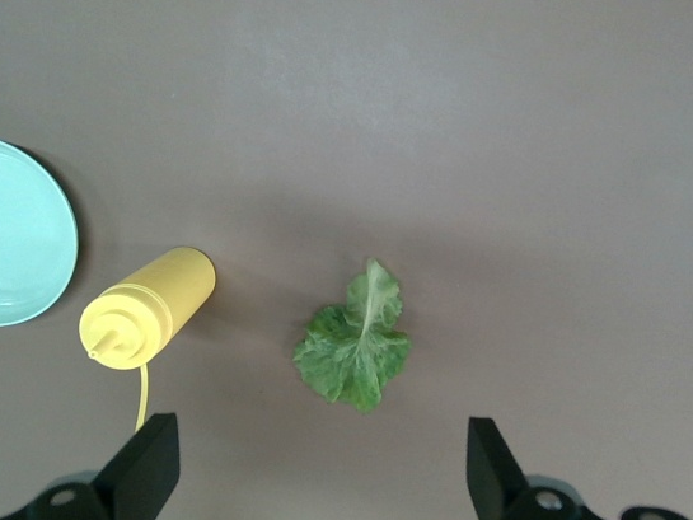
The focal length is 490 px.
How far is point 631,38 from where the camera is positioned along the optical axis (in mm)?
462

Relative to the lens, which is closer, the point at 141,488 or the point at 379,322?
the point at 141,488

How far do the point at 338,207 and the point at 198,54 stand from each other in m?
0.20

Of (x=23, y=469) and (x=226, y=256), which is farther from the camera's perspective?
(x=23, y=469)

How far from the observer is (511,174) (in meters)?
0.50

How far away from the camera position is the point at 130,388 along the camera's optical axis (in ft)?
1.87

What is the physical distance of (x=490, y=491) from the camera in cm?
12.2

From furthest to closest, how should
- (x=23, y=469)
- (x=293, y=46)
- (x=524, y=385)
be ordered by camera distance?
1. (x=23, y=469)
2. (x=524, y=385)
3. (x=293, y=46)

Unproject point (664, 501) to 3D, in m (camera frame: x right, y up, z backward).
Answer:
(0.381, -0.290, -0.581)

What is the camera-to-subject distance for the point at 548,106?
0.48 meters

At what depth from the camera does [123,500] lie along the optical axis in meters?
0.12

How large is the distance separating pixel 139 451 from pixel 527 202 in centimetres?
45.9

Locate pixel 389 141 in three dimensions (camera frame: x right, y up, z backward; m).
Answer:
(0.044, 0.120, -0.494)

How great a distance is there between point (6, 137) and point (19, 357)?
0.802 ft

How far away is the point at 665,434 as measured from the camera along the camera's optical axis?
1.835 ft

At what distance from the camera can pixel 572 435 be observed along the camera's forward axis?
1.851 feet

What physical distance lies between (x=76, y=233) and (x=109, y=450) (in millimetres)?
266

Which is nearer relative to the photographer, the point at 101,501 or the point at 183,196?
the point at 101,501

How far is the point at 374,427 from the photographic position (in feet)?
1.88

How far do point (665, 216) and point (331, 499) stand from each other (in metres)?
0.49

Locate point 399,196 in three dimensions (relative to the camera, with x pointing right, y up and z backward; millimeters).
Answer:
(55, 66, -507)

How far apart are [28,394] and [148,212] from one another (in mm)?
265

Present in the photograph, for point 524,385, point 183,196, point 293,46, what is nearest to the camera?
point 293,46
